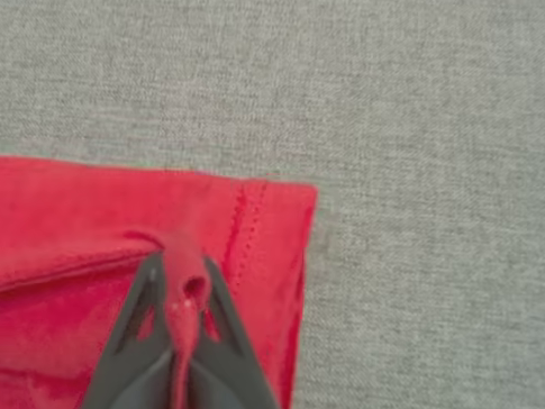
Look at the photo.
camera proximity the spot at 71,23 vs the spot at 288,239: the spot at 288,239
d(the spot at 71,23, the spot at 266,101): 69 millimetres
depth reading for the spot at 371,257: 150 millimetres
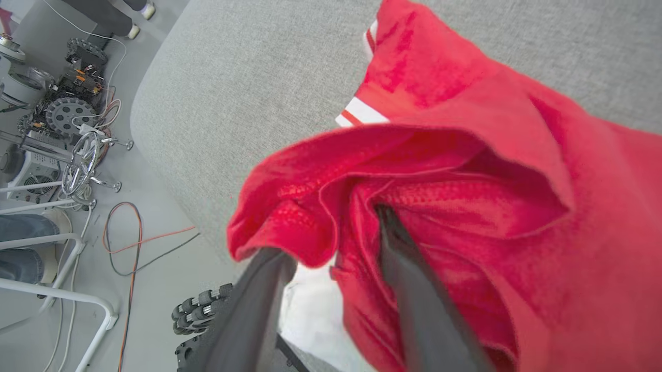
camera proximity the spot at 211,61 vs the spot at 81,278: the spot at 211,61
d(the spot at 567,25, the spot at 65,46): 2298 millimetres
depth reading for the spot at 128,314: 893 millimetres
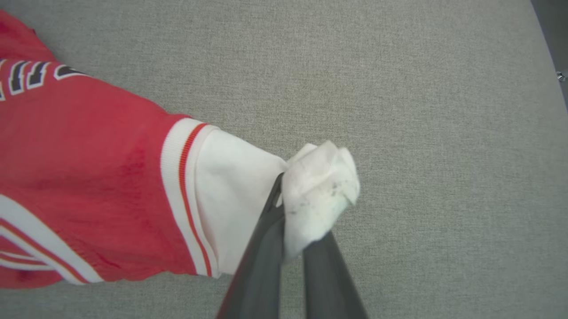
d(the spot at 230,61, the spot at 292,141): 79 millimetres
depth reading for the spot at 410,261: 155 millimetres
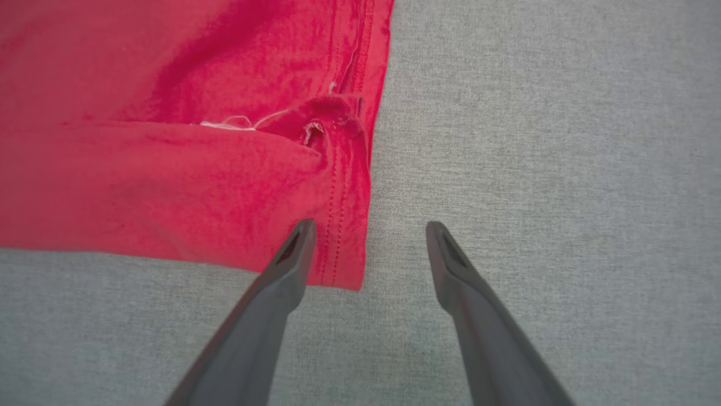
d(the spot at 474,242, the spot at 188,75): 168 millimetres
depth reading for the spot at 69,111: 145 millimetres
